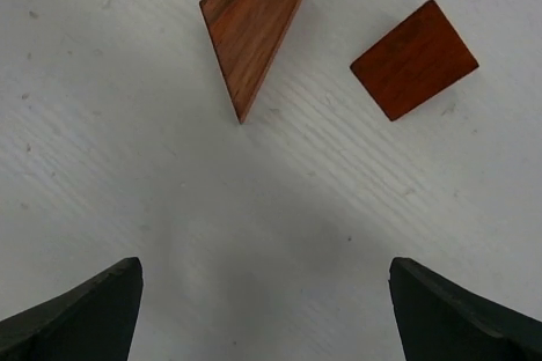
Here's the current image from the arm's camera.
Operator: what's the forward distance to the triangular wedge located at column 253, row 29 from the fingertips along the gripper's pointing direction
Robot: Something like 6.3 cm.
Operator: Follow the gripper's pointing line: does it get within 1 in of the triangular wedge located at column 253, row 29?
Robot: nope
